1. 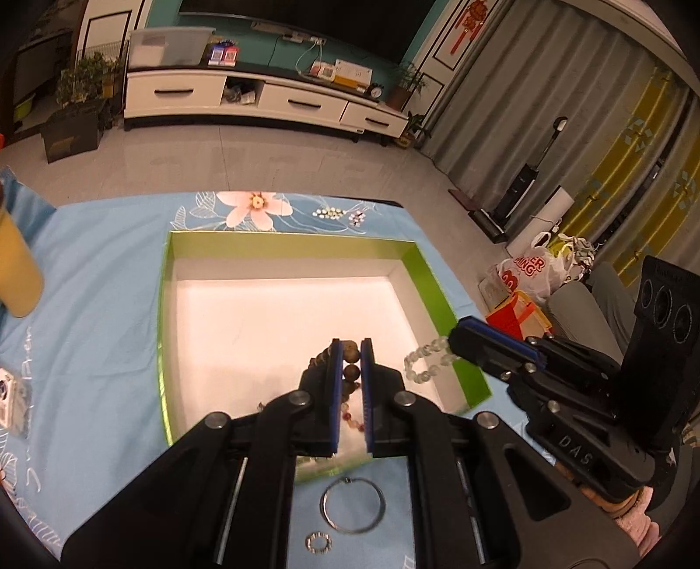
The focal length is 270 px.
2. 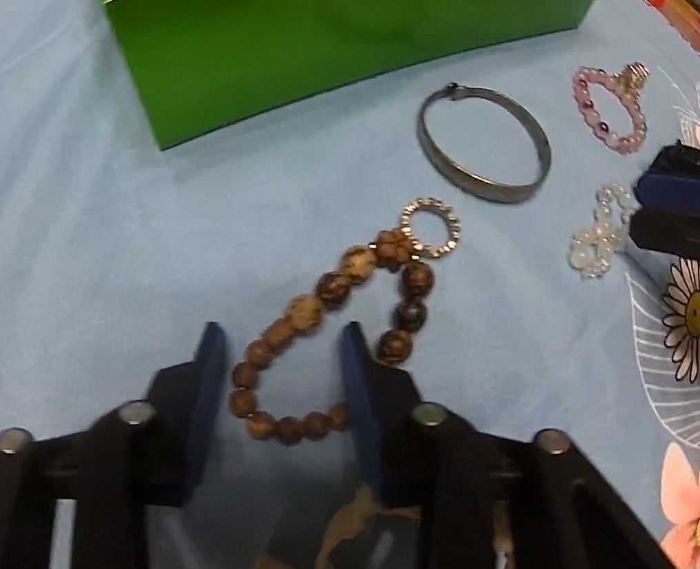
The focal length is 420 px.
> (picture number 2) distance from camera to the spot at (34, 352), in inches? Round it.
4
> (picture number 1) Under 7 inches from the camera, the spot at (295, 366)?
no
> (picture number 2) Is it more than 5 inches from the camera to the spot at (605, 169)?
yes
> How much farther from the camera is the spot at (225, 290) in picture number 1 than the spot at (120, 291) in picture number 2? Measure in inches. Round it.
5
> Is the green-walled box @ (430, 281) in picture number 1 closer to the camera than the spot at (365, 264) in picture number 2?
no
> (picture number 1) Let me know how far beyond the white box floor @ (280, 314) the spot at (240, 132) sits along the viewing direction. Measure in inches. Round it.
43
